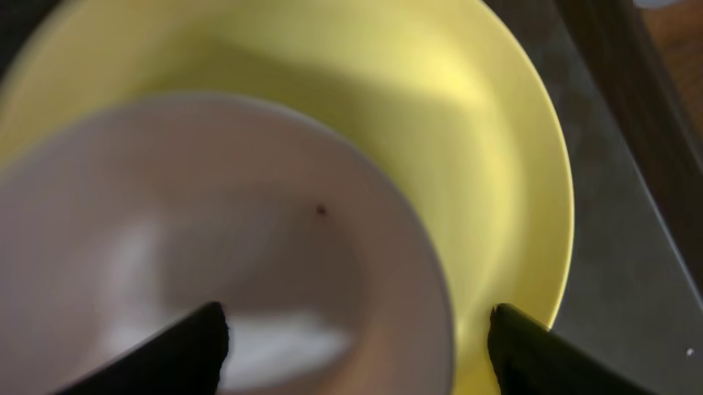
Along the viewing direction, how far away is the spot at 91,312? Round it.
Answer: 0.10 metres
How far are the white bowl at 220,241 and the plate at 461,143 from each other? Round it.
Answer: 0.09 metres
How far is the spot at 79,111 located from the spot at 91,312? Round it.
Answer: 0.06 metres
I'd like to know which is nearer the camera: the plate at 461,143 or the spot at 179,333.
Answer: The spot at 179,333
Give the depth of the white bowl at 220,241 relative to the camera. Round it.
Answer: 0.11 metres
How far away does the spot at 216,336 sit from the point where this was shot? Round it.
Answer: 0.09 metres
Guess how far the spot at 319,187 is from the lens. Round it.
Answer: 0.11 metres
